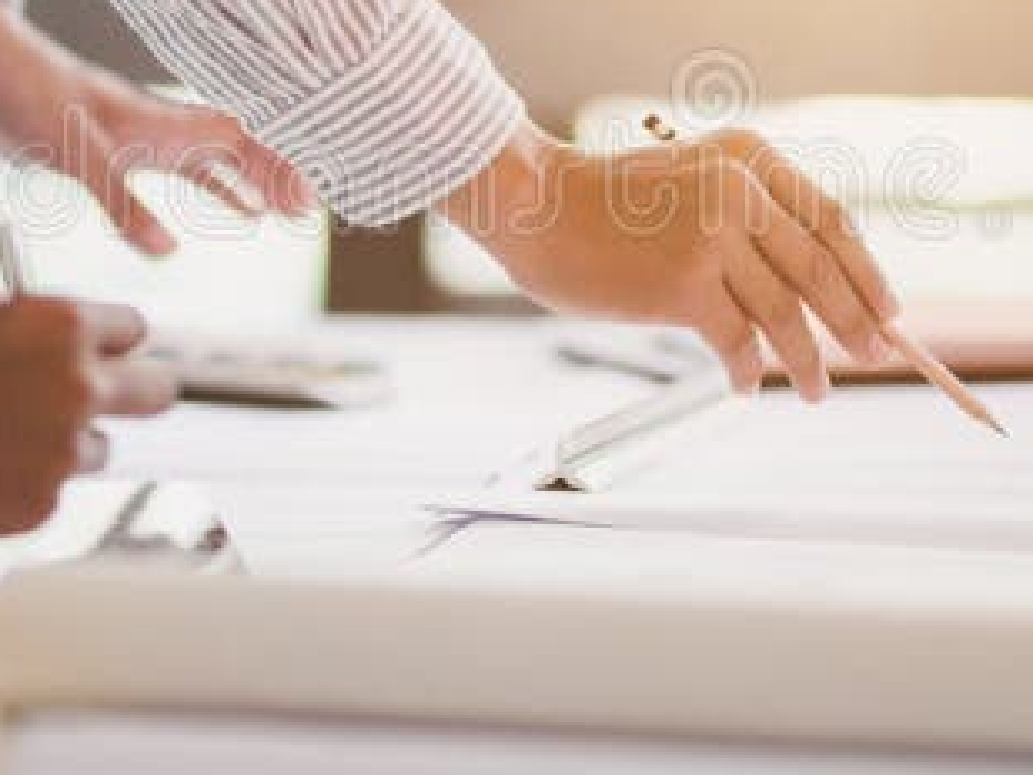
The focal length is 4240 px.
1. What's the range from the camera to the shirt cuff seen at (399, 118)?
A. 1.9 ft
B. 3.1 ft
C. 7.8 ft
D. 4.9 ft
D
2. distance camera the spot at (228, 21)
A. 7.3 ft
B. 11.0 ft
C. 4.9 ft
C
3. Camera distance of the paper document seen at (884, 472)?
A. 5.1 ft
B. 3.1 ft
A
